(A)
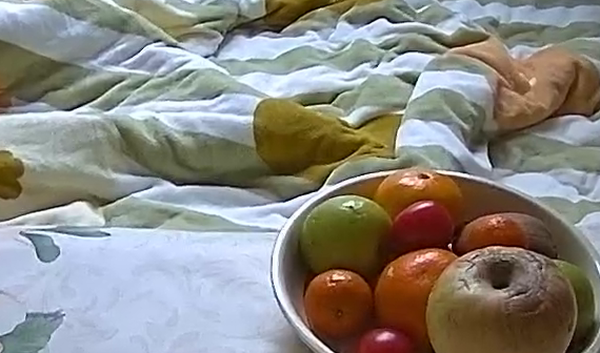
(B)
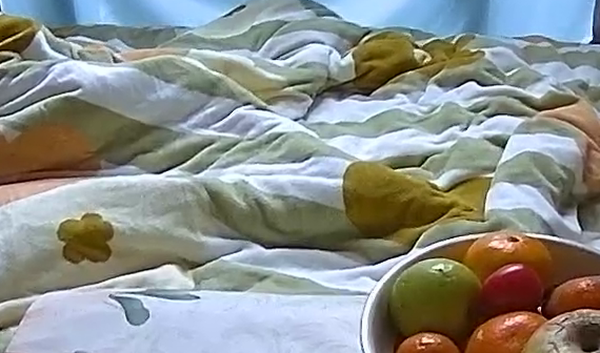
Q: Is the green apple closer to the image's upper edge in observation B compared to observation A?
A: no
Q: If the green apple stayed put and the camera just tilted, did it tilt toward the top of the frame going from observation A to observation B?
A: yes
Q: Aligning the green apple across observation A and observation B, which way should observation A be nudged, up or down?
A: down
